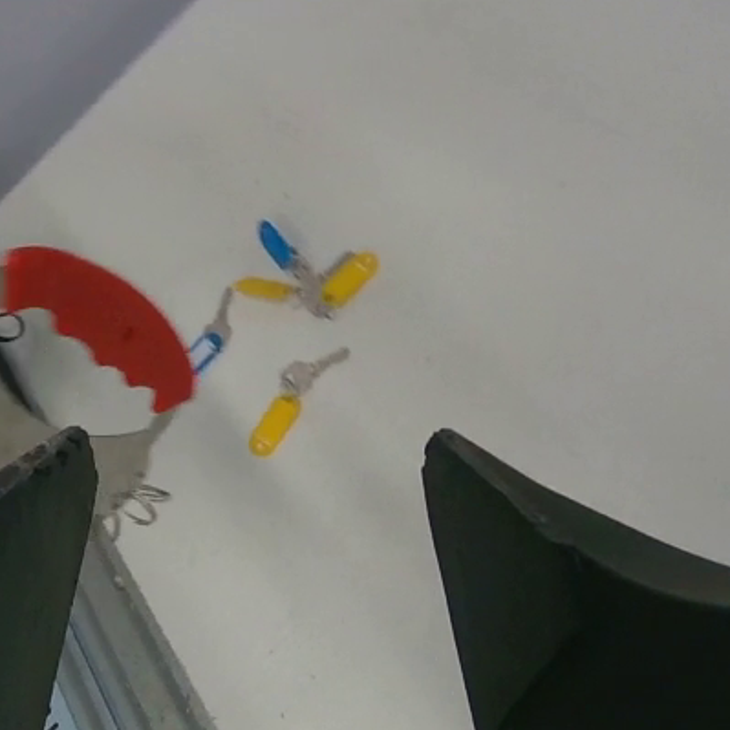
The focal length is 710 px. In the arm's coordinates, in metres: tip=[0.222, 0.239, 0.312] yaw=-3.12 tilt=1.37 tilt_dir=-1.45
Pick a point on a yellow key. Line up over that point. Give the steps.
Yellow key: at (282, 416)
Spot straight below the gripper: (508, 610)
Error right in the picture ≈ -0.131 m
Error up in the picture ≈ 0.135 m
Picture right, in the arm's axes = (cos(yaw), sin(yaw)) = (cos(-3.12), sin(-3.12)) = (-1.000, -0.022)
Picture up, in the arm's axes = (-sin(yaw), cos(yaw)) = (0.022, -1.000)
Move = error right × picture right + error up × picture up = -0.131 × (-1.000, -0.022) + 0.135 × (0.022, -1.000) = (0.134, -0.132) m
Target = tip + move = (0.222, 0.239) + (0.134, -0.132) = (0.356, 0.107) m
Length of the move = √(0.134² + (-0.132)²) = 0.188 m
Lined up to begin with (within 0.02 m)? 0.188 ≥ 0.02, so no
